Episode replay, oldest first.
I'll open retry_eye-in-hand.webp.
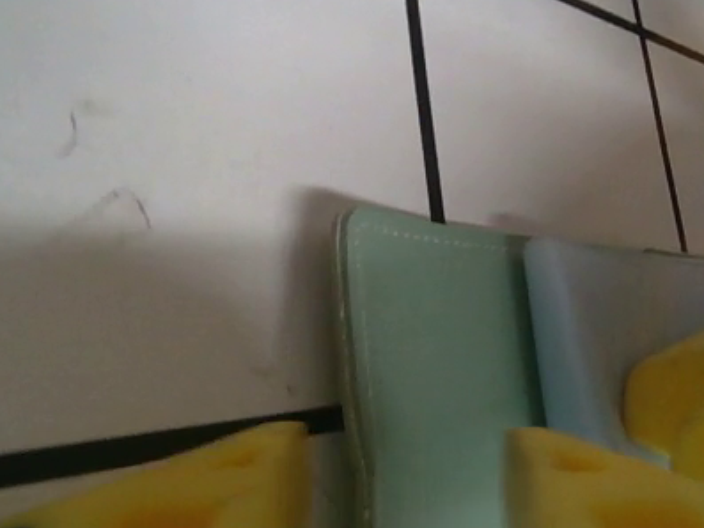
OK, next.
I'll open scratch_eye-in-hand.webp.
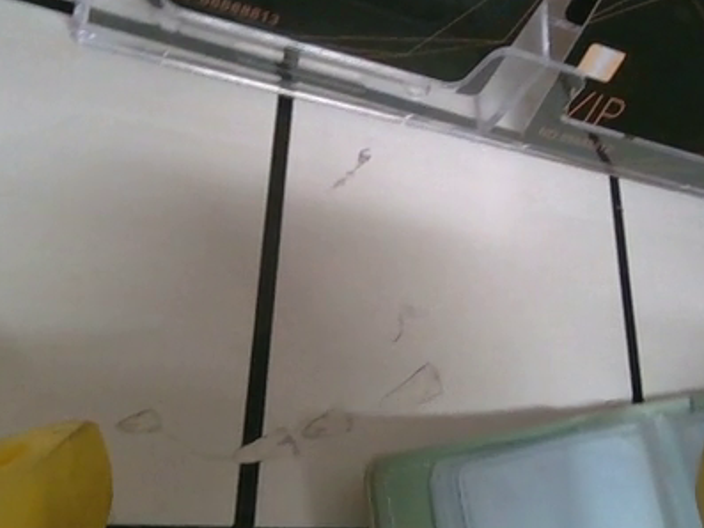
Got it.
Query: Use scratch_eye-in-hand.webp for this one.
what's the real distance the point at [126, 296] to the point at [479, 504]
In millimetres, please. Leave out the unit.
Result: 84
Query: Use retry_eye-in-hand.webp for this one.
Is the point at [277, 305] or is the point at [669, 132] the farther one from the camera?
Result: point at [669, 132]
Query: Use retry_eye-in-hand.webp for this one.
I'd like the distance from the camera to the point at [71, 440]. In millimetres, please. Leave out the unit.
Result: 91
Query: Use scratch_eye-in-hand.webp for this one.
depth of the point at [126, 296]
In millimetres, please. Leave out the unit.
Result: 135
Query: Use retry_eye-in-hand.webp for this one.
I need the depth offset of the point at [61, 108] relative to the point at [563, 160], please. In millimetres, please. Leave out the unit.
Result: -72
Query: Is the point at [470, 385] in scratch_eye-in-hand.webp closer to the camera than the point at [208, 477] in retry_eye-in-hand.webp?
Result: no
